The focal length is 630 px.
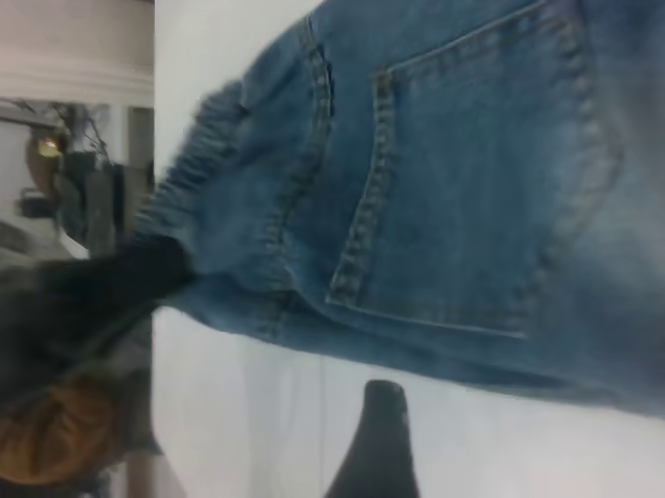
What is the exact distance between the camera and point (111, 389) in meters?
2.129

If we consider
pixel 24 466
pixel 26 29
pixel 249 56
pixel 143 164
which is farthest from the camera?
pixel 24 466

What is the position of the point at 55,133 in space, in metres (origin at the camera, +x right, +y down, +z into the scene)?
(-0.910, -0.409, 2.140)

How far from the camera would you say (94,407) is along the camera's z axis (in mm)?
2078

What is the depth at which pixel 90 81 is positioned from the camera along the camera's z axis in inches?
30.52

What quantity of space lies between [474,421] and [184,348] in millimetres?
461

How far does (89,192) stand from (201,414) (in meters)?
1.157

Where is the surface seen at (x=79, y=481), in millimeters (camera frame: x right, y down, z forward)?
(-879, 810, 2268)

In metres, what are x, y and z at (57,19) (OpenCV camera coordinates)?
(-0.312, -0.274, 0.739)

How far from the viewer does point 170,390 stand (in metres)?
0.733

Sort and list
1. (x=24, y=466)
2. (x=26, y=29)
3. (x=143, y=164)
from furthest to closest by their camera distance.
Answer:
1. (x=24, y=466)
2. (x=143, y=164)
3. (x=26, y=29)

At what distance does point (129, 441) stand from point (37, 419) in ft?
1.011

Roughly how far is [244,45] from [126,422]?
1894 millimetres

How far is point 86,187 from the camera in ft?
5.512

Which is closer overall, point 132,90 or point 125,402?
point 132,90

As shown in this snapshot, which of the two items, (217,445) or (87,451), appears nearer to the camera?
(217,445)

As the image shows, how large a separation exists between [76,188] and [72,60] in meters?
1.213

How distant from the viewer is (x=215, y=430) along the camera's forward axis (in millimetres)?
604

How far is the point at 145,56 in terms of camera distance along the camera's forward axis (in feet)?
2.596

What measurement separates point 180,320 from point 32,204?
202.2 cm

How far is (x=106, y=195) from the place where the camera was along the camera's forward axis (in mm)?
1513

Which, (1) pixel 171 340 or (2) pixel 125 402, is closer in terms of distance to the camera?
(1) pixel 171 340

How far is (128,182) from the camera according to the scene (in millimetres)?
1470
